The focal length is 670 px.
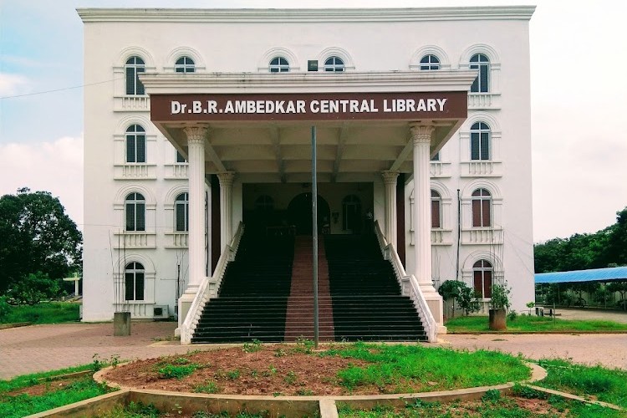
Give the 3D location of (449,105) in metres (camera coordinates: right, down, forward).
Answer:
(4.02, -3.06, 19.86)

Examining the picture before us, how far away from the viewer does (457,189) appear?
102 ft

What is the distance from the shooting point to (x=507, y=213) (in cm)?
3111

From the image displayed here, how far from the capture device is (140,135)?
31234 millimetres

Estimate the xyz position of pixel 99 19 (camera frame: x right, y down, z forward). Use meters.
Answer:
(-9.95, -8.82, 31.23)

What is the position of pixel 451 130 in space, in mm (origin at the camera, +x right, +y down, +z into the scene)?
(4377, -2488, 21344)

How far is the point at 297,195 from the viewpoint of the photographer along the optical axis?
33562 millimetres

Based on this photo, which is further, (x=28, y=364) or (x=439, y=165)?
(x=439, y=165)

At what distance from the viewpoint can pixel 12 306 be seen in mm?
36938

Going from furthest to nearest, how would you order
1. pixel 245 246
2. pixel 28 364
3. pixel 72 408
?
pixel 245 246, pixel 28 364, pixel 72 408

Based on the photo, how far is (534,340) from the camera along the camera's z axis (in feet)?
63.3

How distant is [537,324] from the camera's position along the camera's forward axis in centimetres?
2430

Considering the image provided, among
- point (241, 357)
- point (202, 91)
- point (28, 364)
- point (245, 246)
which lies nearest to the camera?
point (241, 357)

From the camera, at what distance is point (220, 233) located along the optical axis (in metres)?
29.1

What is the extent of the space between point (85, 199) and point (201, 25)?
979cm

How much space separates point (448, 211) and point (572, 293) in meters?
25.9

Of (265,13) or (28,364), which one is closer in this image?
(28,364)

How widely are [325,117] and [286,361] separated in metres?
10.7

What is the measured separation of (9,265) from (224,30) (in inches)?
945

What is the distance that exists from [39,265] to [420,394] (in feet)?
139

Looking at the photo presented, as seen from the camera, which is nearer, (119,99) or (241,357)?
(241,357)

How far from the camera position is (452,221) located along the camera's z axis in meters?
31.1

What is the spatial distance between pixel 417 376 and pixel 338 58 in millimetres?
24211
